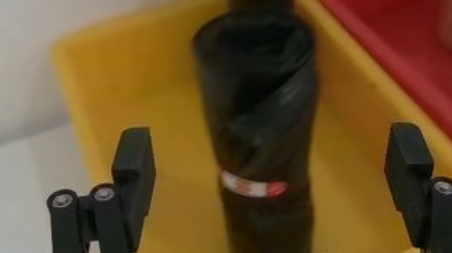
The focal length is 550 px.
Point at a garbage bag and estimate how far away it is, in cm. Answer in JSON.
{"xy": [259, 99], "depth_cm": 20.6}
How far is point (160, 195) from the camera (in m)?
0.367
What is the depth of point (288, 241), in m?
0.268
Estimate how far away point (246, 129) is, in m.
0.213
